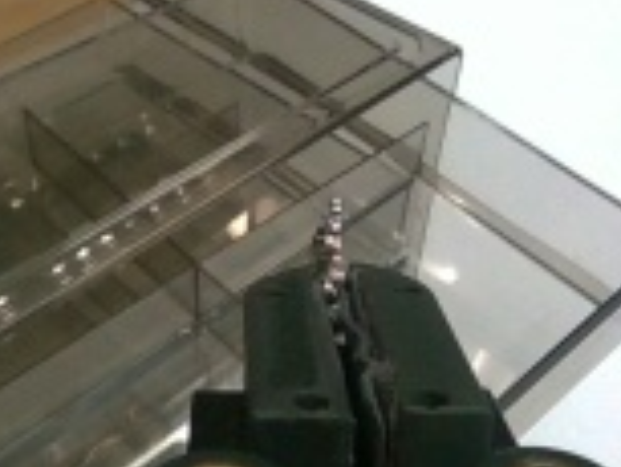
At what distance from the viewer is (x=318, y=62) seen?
0.777ft

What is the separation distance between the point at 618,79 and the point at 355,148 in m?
0.232

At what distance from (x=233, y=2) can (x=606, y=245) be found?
12.2 cm

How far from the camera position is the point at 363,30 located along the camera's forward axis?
223mm

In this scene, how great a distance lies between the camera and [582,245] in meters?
0.200

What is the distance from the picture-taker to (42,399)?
0.167 metres

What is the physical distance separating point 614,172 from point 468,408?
295 mm

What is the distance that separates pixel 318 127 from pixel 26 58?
0.116m

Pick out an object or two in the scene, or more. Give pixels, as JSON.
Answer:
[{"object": "small silvery chain", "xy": [322, 253]}]

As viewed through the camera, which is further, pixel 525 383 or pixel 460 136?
pixel 460 136

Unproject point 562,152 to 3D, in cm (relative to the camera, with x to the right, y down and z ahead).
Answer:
(9.9, -3.1, 36.0)

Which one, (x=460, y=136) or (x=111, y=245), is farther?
(x=460, y=136)

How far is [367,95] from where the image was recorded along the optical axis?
203 mm

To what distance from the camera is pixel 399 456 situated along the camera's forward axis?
0.078 m

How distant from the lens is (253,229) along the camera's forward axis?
19.4 centimetres

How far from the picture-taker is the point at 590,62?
406 mm

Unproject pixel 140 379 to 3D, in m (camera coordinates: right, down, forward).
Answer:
(-0.037, 0.031, 0.184)

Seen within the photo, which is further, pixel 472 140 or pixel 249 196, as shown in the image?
pixel 472 140
